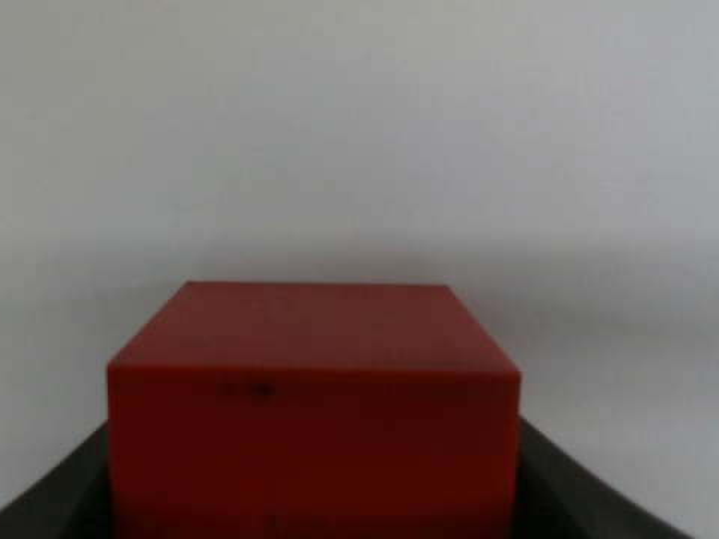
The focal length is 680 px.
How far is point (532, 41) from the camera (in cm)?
12.5
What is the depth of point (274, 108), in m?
0.127
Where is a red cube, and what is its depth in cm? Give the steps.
Location: (312, 399)
Edges: (110, 410), (517, 410)
Apparent size = 517 − 110 = 407 px
True size ≈ 5.4 cm
Distance from the camera = focal length × true size / apparent size = 680 × 5.4 / 407 = 9.0 cm
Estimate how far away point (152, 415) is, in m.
0.089
